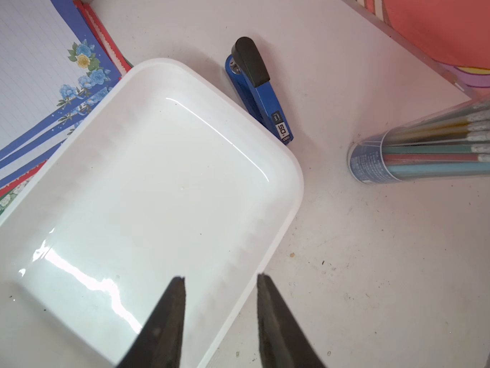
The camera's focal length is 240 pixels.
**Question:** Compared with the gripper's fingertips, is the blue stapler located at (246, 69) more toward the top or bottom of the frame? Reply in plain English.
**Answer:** The blue stapler located at (246, 69) is closer to the top edge than the gripper's fingertips.

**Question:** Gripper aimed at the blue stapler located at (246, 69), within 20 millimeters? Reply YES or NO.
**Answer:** NO.

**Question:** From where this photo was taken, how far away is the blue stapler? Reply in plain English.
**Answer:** 321 millimeters.

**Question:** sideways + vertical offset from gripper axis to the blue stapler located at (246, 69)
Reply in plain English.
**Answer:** Shift 27 millimeters to the right and 37 millimeters up.

